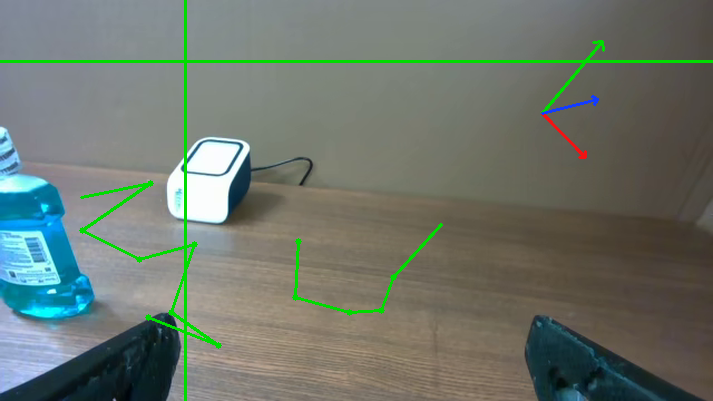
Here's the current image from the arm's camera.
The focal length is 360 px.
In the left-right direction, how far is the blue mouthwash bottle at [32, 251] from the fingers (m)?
left 0.270m
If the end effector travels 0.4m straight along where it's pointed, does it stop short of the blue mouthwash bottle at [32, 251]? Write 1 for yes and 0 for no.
0
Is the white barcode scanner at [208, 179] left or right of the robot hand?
left
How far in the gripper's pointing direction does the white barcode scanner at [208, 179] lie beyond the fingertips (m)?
0.387m
